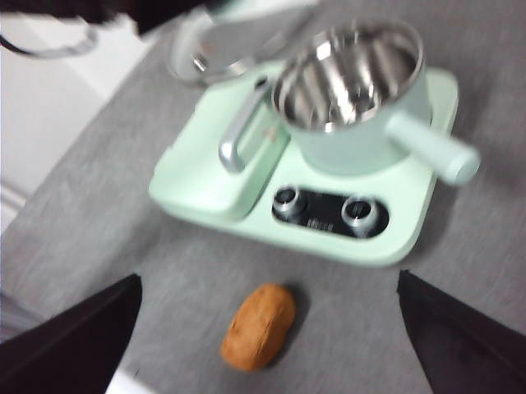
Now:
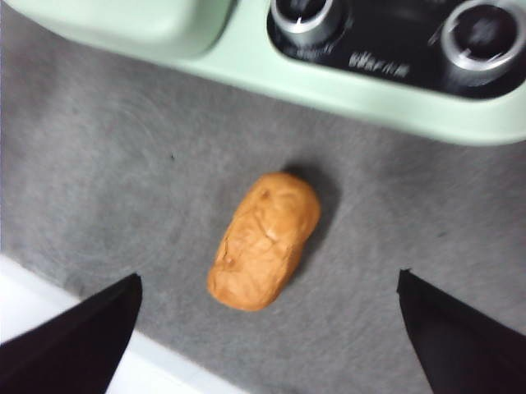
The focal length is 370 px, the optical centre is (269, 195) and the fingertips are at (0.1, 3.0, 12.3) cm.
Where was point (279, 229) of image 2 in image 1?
[266, 308]
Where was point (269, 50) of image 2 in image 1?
[272, 219]
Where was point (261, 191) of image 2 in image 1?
[260, 290]
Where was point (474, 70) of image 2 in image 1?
[357, 225]
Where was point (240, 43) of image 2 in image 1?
[259, 215]
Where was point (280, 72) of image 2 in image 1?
[276, 229]
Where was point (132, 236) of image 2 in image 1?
[180, 334]
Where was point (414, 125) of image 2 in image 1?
[338, 253]
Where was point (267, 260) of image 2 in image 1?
[257, 327]
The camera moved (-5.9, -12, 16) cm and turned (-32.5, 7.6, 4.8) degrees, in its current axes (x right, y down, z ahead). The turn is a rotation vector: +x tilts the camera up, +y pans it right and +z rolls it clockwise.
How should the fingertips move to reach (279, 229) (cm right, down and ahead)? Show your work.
Same point in image 1: (266, 308)
Lens distortion: small
Corrected for the turn = (266, 308) rotated by (32.5, -7.6, -4.8) degrees = (216, 94)
Parallax in y = 94 - 229 = -135 px
Pixels from centre = 94 - 195 = -101 px
Depth = (focal length · move down - pixels from centre · move ahead) / parallax = (370 · (-12) - (-101) · 16) / (-135) = (-4440 - (-1616)) / (-135) = -2824 / (-135) = 20.9 cm
Right of the camera = (x - centre x) · depth / focal length = (279 - 269) · 20.9 / 370 = 0.6 cm
Down from the camera = (y - centre y) · depth / focal length = (229 - 195) · 20.9 / 370 = 1.9 cm
Offset = (right, down, depth) - fingertips = (0.6, 1.9, 20.9) - (0.1, 3.0, 12.3) = (0.5, -1.1, 8.6) cm
Is that point where the fingertips would close? no
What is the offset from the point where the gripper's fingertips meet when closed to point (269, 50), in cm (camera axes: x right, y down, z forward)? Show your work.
Same point in image 1: (272, 219)
Lens distortion: small
Corrected for the turn = (272, 219) rotated by (32.5, -7.6, -4.8) degrees = (211, -7)
Parallax in x = 211 - 269 = -58 px
Pixels from centre = 211 - 269 = -58 px
Depth = (focal length · move right - pixels from centre · move ahead) / parallax = (370 · (-5.9) - (-58) · 16) / (-58) = (-2183 - (-928)) / (-58) = -1255 / (-58) = 21.6 cm
Right of the camera = (x - centre x) · depth / focal length = (269 - 269) · 21.6 / 370 = 0.0 cm
Down from the camera = (y - centre y) · depth / focal length = (50 - 195) · 21.6 / 370 = -8.5 cm
Offset = (right, down, depth) - fingertips = (0.0, -8.5, 21.6) - (0.1, 3.0, 12.3) = (-0.1, -11.5, 9.3) cm
Is that point where the fingertips would close? no
